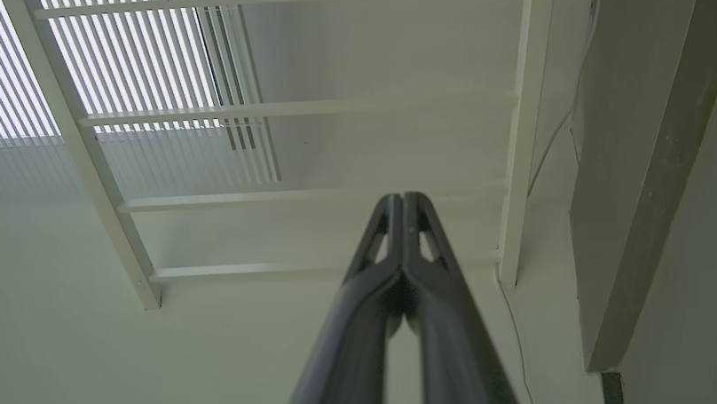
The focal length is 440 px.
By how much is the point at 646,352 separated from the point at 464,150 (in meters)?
0.556

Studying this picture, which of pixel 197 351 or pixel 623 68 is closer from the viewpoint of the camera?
pixel 623 68

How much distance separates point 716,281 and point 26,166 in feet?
4.926

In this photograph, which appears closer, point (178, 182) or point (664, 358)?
point (664, 358)

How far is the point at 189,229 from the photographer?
106.7 centimetres

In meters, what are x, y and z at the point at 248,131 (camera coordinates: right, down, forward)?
(-0.257, -0.164, 1.027)

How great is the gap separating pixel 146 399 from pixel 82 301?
288 mm

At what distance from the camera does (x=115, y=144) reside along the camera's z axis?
1.067 m

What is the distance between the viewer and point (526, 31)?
0.662 m

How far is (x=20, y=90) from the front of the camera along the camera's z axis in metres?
1.063

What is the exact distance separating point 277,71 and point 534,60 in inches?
21.36

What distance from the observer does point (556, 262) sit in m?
0.985

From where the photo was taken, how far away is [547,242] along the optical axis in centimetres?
99.3

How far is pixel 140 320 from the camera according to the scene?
1.070 meters

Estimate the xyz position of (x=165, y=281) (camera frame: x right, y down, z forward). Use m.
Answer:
(-0.447, 0.182, 1.054)

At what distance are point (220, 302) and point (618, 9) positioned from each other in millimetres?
1021

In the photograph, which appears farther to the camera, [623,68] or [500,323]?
[500,323]

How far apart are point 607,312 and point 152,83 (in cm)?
101.0

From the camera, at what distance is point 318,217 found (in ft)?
3.441

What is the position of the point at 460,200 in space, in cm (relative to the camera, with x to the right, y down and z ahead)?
(23.7, -0.4, 101.0)

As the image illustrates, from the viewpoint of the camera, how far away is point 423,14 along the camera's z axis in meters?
0.876
